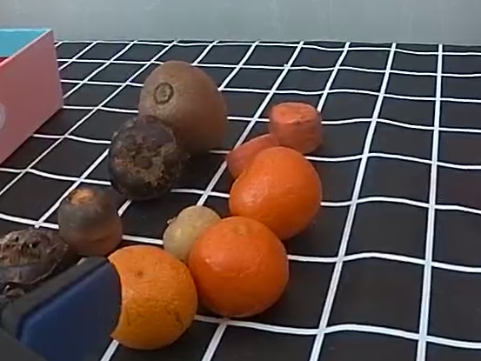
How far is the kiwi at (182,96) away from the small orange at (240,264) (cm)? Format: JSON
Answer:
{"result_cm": 14}
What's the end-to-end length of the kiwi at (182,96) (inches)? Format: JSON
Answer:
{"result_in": 2}
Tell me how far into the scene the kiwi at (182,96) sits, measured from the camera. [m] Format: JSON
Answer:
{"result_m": 0.35}
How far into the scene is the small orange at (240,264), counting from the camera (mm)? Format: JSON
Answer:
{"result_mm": 245}
